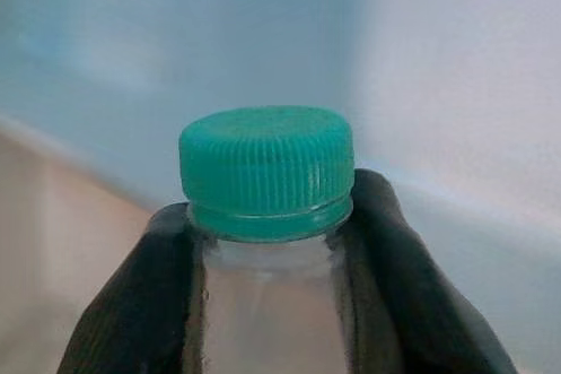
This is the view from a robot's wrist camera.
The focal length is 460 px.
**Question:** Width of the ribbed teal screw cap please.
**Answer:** 29 millimeters

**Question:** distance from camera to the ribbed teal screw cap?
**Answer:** 70 millimeters

